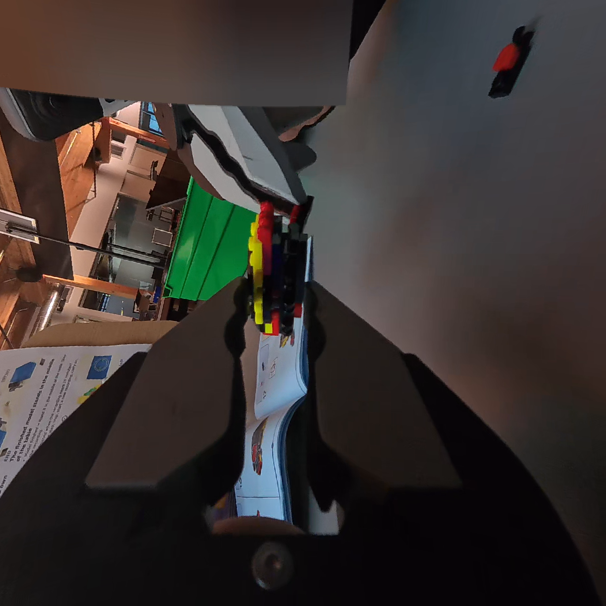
- which one is more distant pixel 449,59 or pixel 537,445
- pixel 449,59
- Need depth of pixel 439,480 from the camera. Give it in centimeters.
- 6.5 centimetres
- From the camera, how far is pixel 443,162? Give it in centimeters.
- 17.3 centimetres
